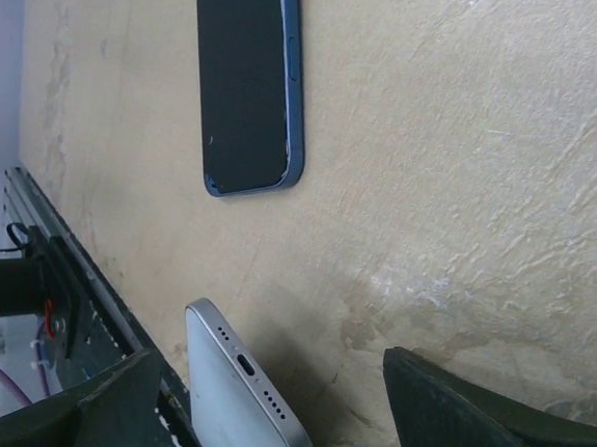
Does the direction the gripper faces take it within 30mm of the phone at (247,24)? no
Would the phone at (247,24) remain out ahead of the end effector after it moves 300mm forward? no
